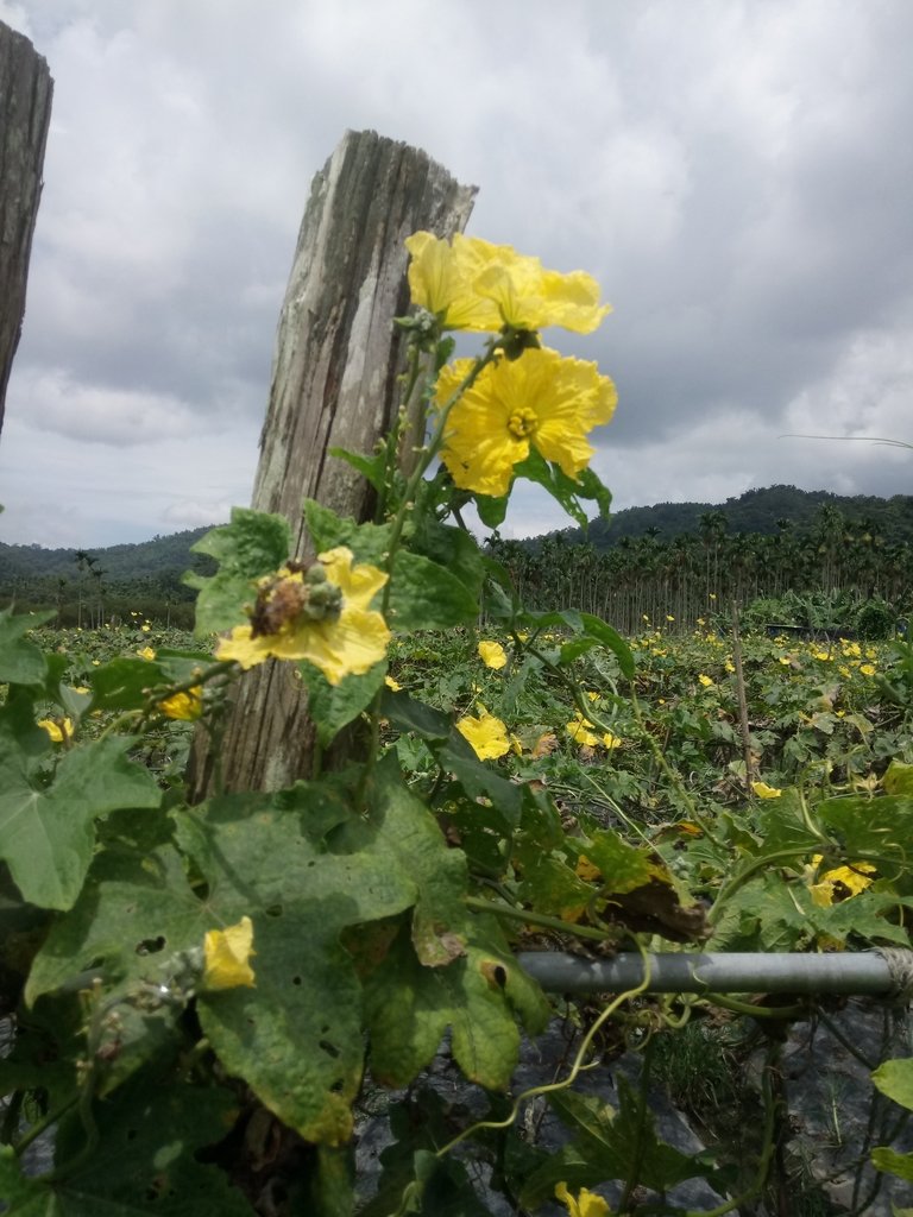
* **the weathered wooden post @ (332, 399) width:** 8.5 centimeters
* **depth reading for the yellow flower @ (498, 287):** 59.4 centimeters
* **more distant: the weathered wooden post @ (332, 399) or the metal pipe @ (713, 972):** the weathered wooden post
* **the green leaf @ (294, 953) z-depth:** 54.7 centimeters
